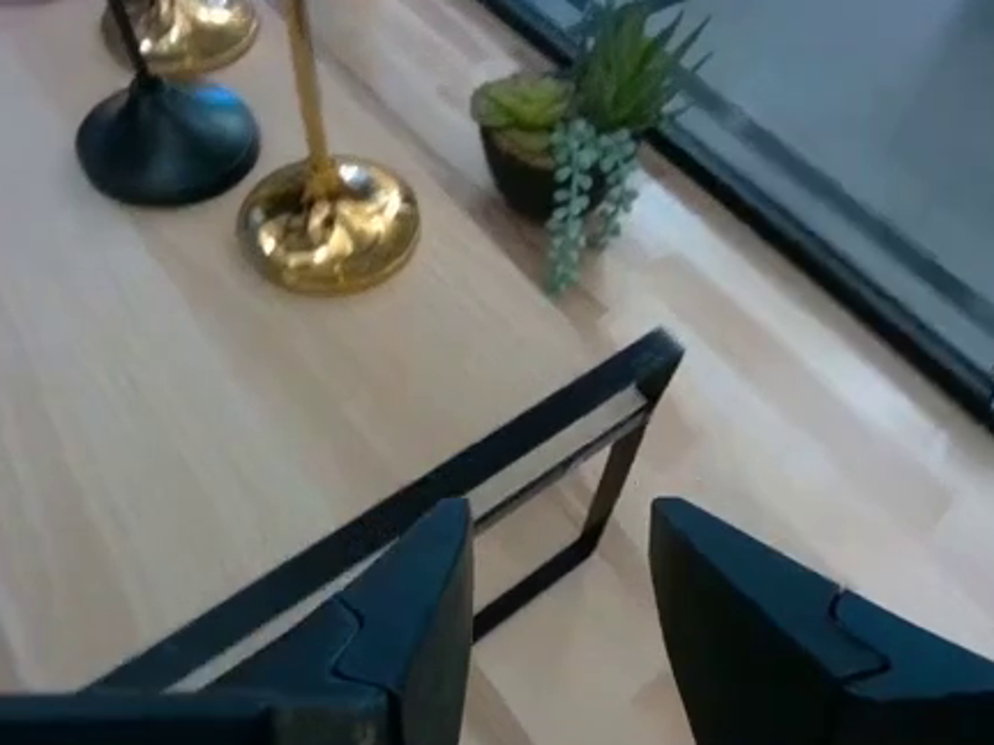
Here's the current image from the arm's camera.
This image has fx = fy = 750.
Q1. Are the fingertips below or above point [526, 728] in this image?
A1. Above.

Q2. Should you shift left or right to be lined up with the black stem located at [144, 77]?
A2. Left.

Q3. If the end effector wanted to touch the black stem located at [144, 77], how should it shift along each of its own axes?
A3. Left: 14.7 centimeters, up: 7.4 centimeters, forward: 20.8 centimeters.

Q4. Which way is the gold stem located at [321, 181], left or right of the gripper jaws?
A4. Left.

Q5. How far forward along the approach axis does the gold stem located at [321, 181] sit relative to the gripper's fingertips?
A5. 17.9 centimeters.

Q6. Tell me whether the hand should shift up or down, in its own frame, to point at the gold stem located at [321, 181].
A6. Up.

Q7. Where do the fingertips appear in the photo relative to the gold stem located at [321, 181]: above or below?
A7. Below.

